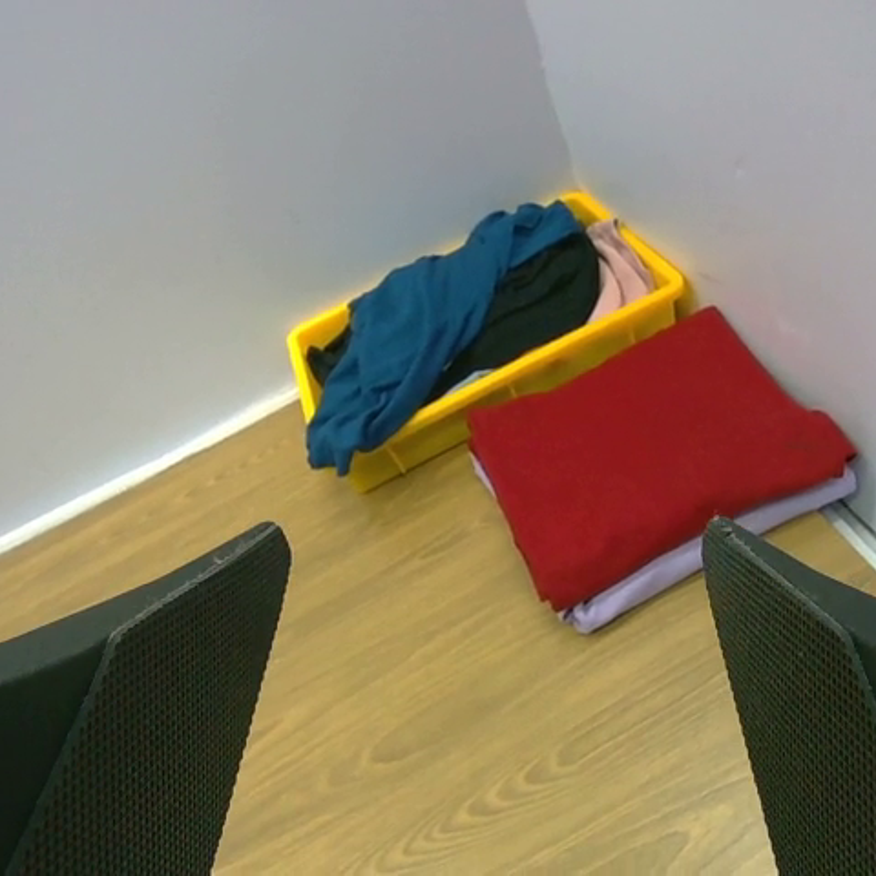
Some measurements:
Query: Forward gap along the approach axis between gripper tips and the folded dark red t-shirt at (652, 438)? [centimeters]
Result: 28.2
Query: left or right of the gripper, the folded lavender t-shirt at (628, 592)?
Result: right
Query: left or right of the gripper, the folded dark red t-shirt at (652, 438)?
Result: right
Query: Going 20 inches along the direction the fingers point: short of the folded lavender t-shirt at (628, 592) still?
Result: no
